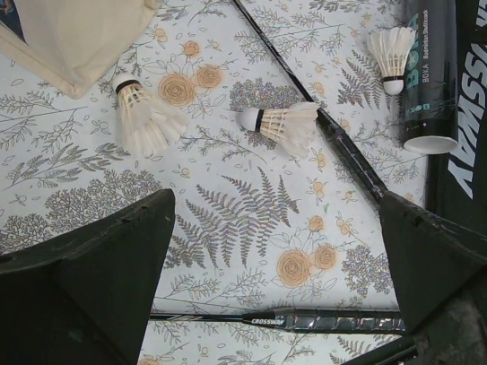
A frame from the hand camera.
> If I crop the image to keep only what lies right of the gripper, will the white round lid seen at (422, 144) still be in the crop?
yes
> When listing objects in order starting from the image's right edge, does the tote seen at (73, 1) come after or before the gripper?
after
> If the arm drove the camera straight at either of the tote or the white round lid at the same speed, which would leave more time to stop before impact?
the white round lid
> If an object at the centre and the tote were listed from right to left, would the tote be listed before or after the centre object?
after
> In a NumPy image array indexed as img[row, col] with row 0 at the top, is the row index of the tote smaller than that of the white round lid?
yes
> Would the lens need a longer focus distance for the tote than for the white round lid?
no
